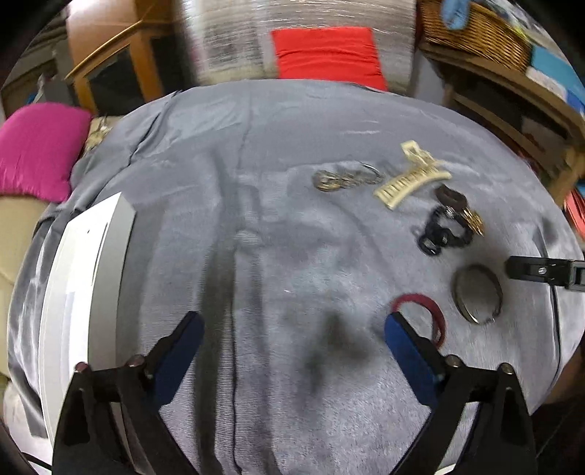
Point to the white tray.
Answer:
(80, 278)

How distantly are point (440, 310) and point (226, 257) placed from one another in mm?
195

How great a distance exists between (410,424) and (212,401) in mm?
146

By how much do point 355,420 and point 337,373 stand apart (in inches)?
1.54

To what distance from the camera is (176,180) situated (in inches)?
11.84

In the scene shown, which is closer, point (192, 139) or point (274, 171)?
point (274, 171)

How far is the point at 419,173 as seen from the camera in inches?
8.84

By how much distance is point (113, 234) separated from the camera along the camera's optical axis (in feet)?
0.644

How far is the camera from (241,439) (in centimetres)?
11.3

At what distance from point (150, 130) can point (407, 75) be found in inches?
41.31

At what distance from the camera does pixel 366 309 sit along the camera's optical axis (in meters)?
0.164

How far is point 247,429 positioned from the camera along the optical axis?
118 millimetres

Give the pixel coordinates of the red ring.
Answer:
(421,316)

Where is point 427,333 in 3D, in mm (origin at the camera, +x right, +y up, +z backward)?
(106, -65, -144)

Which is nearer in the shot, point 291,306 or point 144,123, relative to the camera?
point 291,306

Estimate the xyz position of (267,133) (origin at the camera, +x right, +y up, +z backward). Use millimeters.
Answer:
(-45, 219, -379)

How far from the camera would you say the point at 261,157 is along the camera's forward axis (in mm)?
319

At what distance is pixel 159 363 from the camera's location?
0.064 metres
